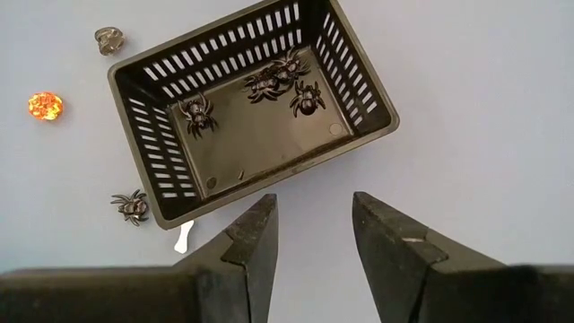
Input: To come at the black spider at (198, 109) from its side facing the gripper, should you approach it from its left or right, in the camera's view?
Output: right
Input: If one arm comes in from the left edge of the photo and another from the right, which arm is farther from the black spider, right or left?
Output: right
